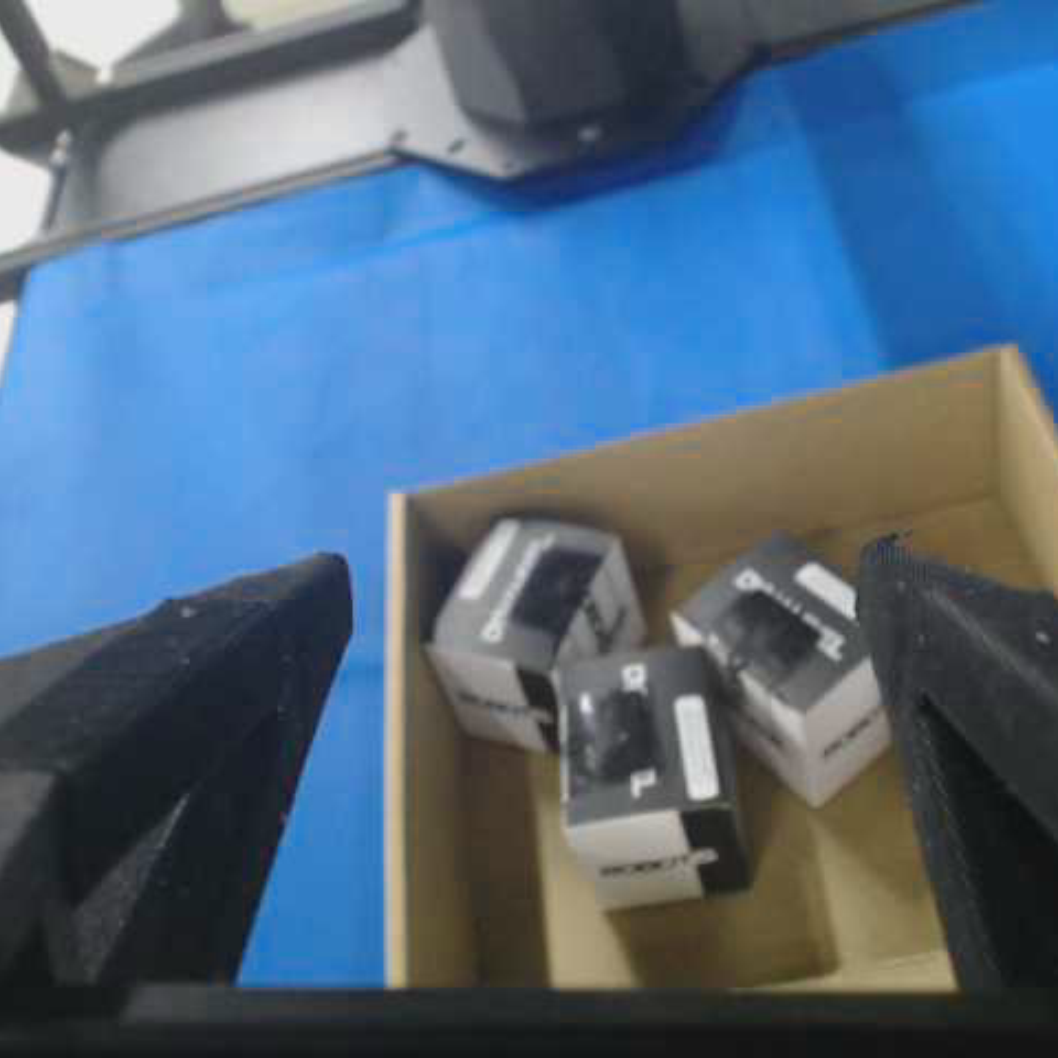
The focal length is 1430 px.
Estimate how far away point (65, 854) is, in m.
0.091
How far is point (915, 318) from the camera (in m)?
0.587
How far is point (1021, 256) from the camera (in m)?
0.594
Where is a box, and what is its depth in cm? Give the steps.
Pixel: (655, 836)
Edges: (629, 650), (664, 901)
Size in pixels = √((664 - 629)² + (901 - 650)²) = 253 px
Physical size ≈ 7.6 cm
Depth = focal length × physical size / size in pixels = 1430 × 7.6 / 253 = 43.0 cm
